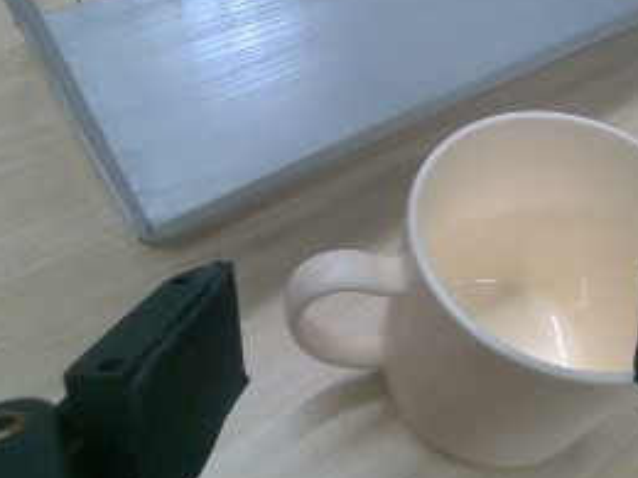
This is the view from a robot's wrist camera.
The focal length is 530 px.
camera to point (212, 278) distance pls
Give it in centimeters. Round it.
9 cm
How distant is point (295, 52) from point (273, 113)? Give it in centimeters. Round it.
5 cm
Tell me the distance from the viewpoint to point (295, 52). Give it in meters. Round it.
0.28 m
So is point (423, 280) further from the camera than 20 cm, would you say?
No
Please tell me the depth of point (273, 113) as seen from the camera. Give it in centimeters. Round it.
25 cm
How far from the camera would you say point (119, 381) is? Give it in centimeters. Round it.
7 cm
